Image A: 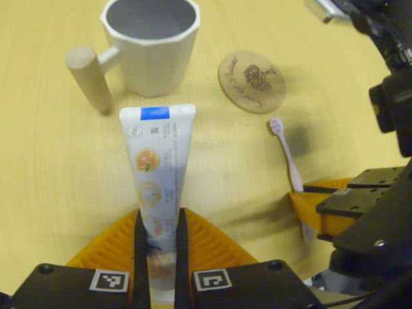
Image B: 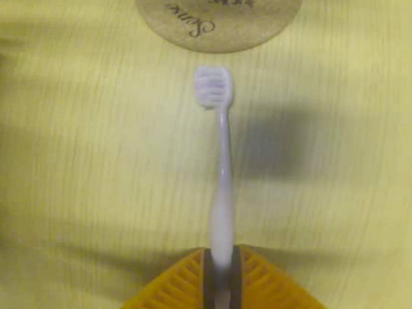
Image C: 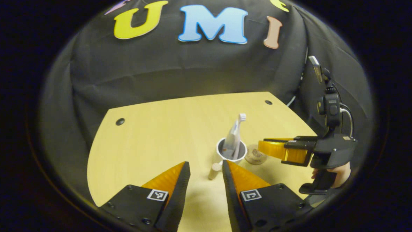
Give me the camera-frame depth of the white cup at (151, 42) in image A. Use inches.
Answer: It's 5.1 inches away.
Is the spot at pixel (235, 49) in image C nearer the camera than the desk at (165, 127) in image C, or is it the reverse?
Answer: The desk at (165, 127) in image C, it seems.
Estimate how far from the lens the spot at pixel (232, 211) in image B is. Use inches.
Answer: Looks like 5.8 inches.
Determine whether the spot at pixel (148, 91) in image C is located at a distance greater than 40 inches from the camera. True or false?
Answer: false
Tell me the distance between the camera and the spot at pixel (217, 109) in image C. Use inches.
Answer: It's 23.0 inches away.
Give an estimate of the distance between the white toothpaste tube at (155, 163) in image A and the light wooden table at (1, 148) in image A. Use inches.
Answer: Roughly 9.4 inches.
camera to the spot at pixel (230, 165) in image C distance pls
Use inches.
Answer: Roughly 5.0 inches from the viewpoint.
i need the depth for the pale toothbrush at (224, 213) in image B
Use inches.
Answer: Its depth is about 5.7 inches.
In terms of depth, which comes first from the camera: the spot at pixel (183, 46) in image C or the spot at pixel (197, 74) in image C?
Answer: The spot at pixel (183, 46) in image C is nearer the lens.
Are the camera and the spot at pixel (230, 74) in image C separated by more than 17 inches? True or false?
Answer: true
